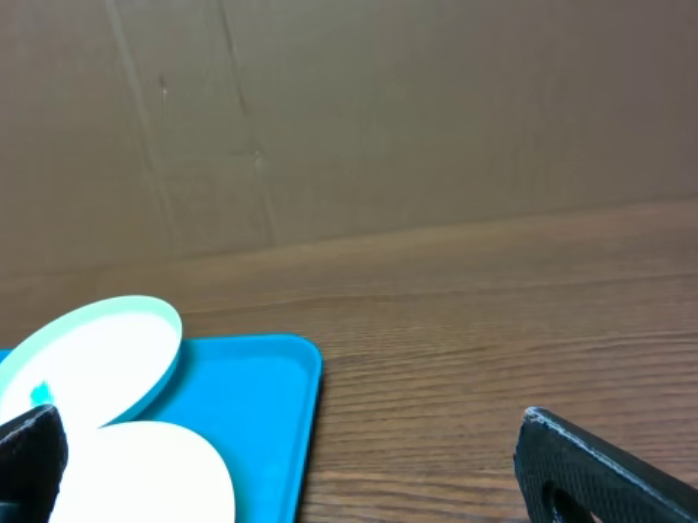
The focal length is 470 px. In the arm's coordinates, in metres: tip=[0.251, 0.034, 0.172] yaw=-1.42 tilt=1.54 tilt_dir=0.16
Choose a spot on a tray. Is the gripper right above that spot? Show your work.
Tray: pixel (262, 392)
Spot straight below the gripper: below the image
Gap right in the image ~ -0.059 m
Gap up in the image ~ 0.219 m
Image right, in the arm's axes = (cos(yaw), sin(yaw)) = (cos(-1.42), sin(-1.42)) = (0.150, -0.989)
Image up, in the arm's axes = (-sin(yaw), cos(yaw)) = (0.989, 0.150)
Move = gap right * image right + gap up * image up = -0.059 * (0.150, -0.989) + 0.219 * (0.989, 0.150) = (0.208, 0.091) m
Target = tip + move = (0.251, 0.034) + (0.208, 0.091) = (0.459, 0.125) m
Length of the move = sqrt(0.208**2 + 0.091**2) = 0.227 m
Lined up (within 0.02 m)? 0.227 >= 0.02, so no
